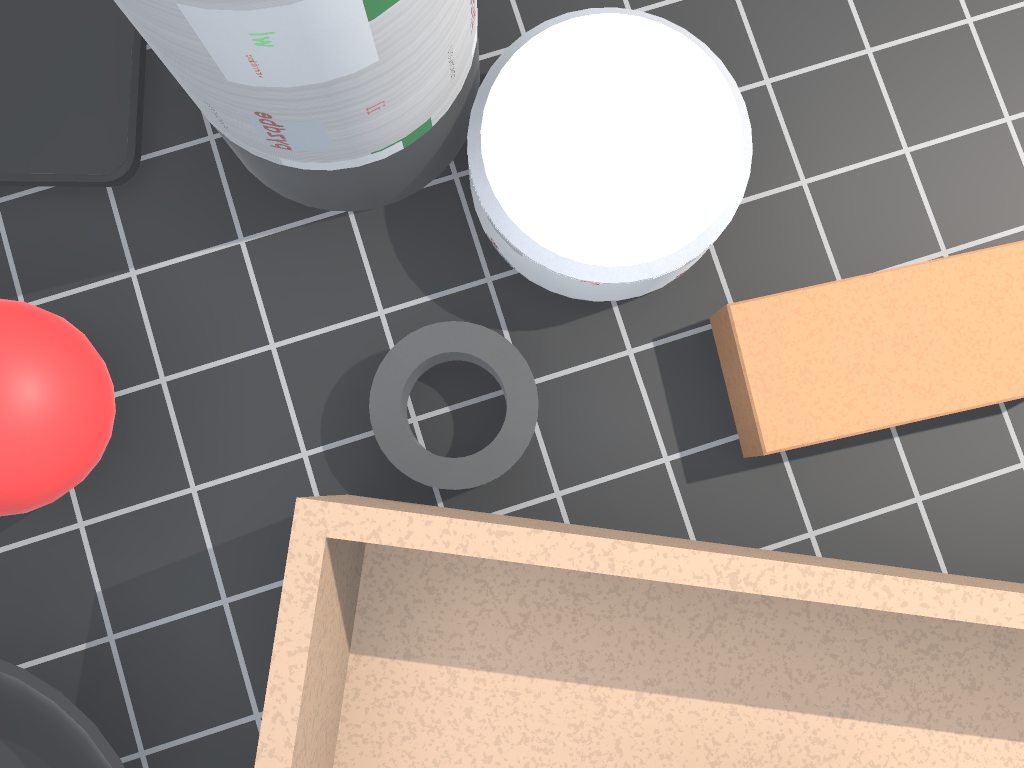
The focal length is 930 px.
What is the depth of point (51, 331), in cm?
25.6
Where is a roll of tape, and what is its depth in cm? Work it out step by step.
Position in the image: (431, 354)
Endpoints: (394, 465), (513, 346)
Size in pixels = √((513 - 394)² + (465 - 346)²) = 168 px
True size ≈ 5.0 cm
Depth = focal length · true size / size in pixels = 930 · 5.0 / 168 = 27.7 cm
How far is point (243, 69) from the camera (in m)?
0.20
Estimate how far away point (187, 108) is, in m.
0.31
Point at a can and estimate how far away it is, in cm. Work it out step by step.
Position in the image: (607, 153)
Endpoints: (468, 160), (752, 147)
Size in pixels = √((752 - 468)² + (160 - 147)²) = 284 px
True size ≈ 8.4 cm
Depth = focal length · true size / size in pixels = 930 · 8.4 / 284 = 27.5 cm
